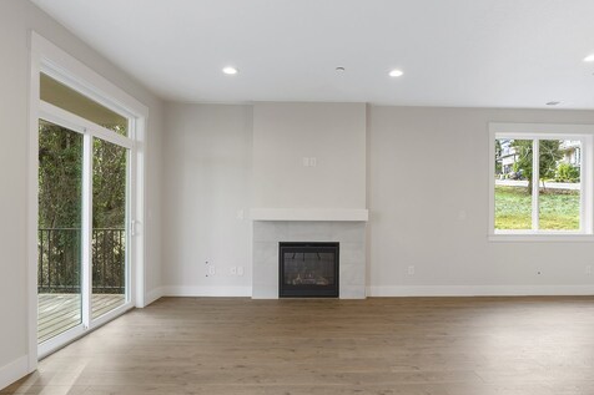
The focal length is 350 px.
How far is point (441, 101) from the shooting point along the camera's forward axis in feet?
15.7

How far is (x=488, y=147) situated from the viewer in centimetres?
503

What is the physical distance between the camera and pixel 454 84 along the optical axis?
4127 millimetres

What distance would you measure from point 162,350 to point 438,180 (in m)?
4.08

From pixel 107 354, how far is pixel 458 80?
14.6 ft

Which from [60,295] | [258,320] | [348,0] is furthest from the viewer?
[258,320]

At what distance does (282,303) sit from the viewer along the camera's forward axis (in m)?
4.58

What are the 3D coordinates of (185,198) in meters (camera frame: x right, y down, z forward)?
(-1.56, 0.03, 5.06)

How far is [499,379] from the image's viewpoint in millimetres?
2374

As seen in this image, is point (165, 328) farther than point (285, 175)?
No

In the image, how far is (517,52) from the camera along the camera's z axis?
3.28 m

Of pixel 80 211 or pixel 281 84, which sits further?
pixel 281 84

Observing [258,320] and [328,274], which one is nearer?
[258,320]

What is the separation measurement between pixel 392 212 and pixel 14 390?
4.30 meters

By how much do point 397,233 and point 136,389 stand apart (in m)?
3.72

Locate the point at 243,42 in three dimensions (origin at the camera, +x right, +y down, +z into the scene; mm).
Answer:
(-461, -1364, 3223)

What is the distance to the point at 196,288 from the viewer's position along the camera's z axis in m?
4.98

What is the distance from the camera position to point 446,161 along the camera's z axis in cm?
503

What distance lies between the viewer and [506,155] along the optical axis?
17.0 ft

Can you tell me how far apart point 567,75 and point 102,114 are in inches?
197

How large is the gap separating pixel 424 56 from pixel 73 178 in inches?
138

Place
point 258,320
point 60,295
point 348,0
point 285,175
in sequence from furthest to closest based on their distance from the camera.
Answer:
point 285,175
point 258,320
point 60,295
point 348,0

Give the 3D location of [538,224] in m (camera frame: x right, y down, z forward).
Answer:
(3.62, 0.42, 5.09)
